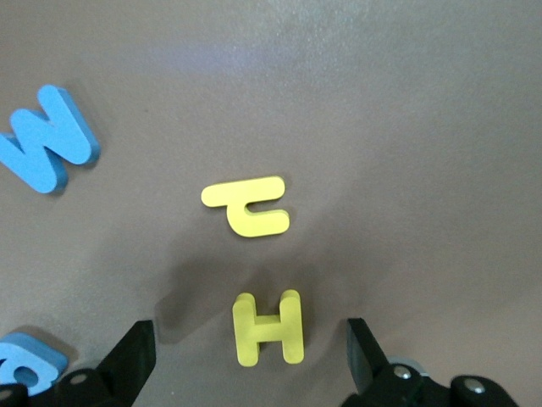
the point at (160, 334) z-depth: 15.3 centimetres
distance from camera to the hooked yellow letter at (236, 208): 13.4 centimetres
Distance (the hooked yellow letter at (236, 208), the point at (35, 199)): 9.0 centimetres
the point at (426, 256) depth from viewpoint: 14.4 centimetres
